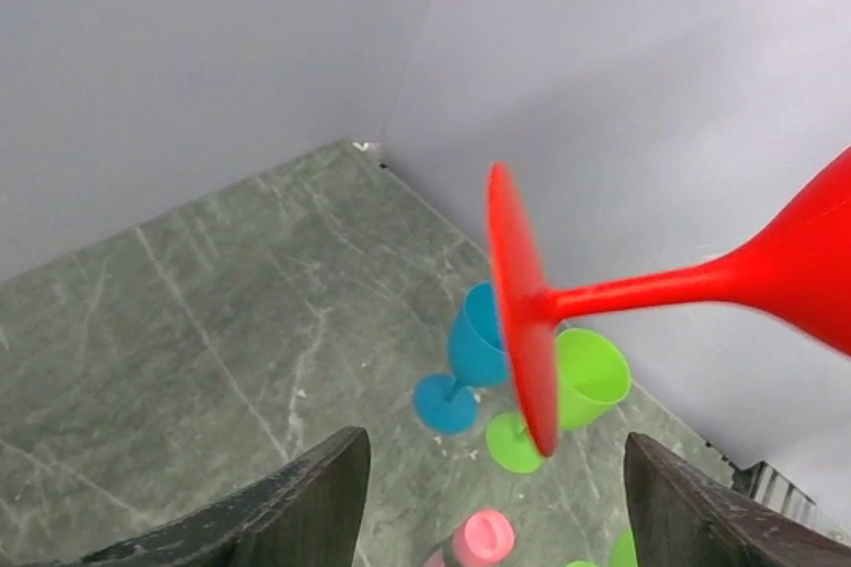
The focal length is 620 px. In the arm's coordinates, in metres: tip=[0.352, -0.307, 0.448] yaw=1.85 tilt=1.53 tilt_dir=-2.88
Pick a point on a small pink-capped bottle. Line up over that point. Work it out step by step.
Small pink-capped bottle: pixel (482, 541)
Spot straight below the gripper: (506, 442)
Gap right in the image ≈ 0.116 m (measured in the arm's xy plane; from this camera angle, the point appears left of the landing spot)
Gap up in the image ≈ 0.105 m (measured in the arm's xy plane; from this camera angle, the point appears below the landing spot)
Image right, in the arm's axes = (cos(yaw), sin(yaw)) = (cos(1.85), sin(1.85)) = (-0.276, 0.961)
Image up, in the arm's axes = (-sin(yaw), cos(yaw)) = (-0.961, -0.276)
Move = gap right × image right + gap up × image up = 0.116 × (-0.276, 0.961) + 0.105 × (-0.961, -0.276) = (-0.133, 0.082) m
New position = tip + move = (0.352, -0.307) + (-0.133, 0.082) = (0.219, -0.225) m
Length of the move = √((-0.133)² + 0.082²) = 0.156 m
Already lined up (within 0.02 m)? 0.156 ≥ 0.02, so no
